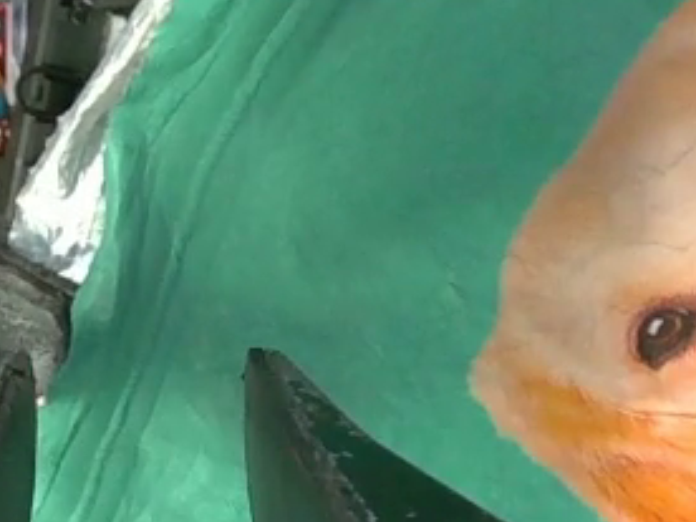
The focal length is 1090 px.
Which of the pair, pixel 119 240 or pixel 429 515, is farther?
pixel 119 240

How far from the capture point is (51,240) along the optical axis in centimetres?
16.0

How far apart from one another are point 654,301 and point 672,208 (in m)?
0.015

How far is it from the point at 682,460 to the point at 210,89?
4.09 inches

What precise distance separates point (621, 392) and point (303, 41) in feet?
0.272

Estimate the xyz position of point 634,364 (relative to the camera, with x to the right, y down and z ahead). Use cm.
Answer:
(4.4, 1.6, 18.6)

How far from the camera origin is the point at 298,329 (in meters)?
0.164

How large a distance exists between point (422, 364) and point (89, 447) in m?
0.052

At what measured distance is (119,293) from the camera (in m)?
0.152

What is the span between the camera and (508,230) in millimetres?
170

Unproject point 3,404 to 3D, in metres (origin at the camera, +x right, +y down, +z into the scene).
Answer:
(-0.038, 0.016, 0.116)

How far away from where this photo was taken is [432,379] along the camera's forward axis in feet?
0.573

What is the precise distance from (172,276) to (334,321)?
2.6 centimetres

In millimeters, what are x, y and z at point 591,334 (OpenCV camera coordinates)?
(37, 11, 182)

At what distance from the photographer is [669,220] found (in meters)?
0.178

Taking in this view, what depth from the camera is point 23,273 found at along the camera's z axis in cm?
15.6

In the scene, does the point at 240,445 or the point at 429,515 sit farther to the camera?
the point at 240,445

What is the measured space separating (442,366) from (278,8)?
0.212 ft

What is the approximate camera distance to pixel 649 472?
19.3 cm

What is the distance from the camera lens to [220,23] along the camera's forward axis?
13.7cm
